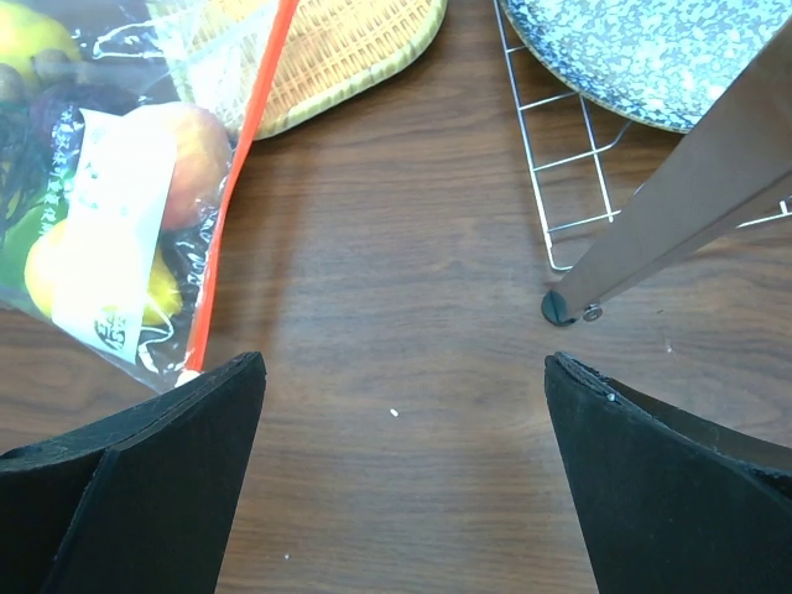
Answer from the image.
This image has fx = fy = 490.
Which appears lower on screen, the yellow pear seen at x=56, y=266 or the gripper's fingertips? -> In the photo, the gripper's fingertips appear lower than the yellow pear seen at x=56, y=266.
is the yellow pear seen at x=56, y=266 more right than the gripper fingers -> Nope
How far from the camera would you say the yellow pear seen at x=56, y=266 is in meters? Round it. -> The depth is 0.28 metres.
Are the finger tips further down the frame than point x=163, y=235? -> Yep.
